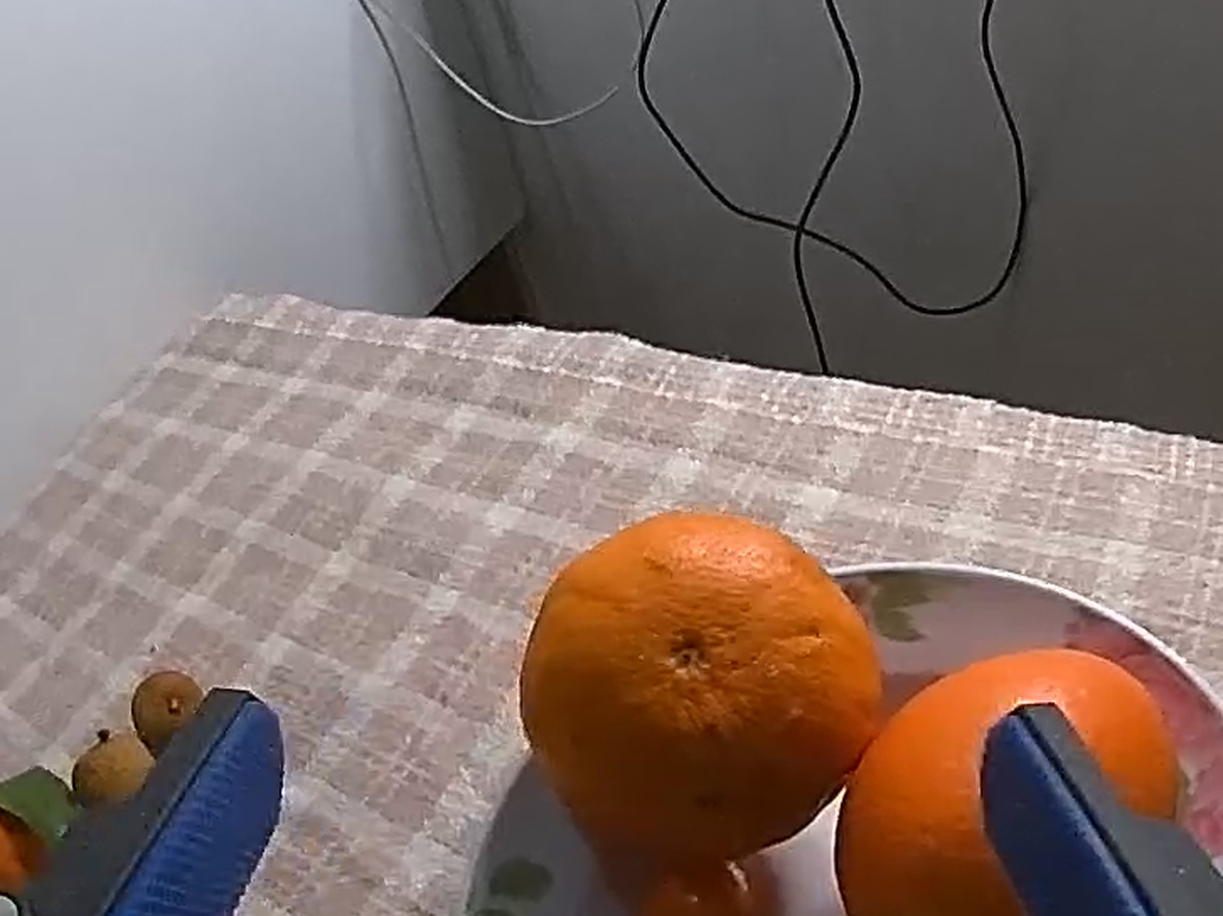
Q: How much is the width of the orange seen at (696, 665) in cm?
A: Close to 7.0 centimeters.
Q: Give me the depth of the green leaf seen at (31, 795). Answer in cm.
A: I'd estimate 26.5 centimeters.
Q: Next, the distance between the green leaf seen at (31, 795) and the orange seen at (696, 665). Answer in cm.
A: It's about 21.8 centimeters.
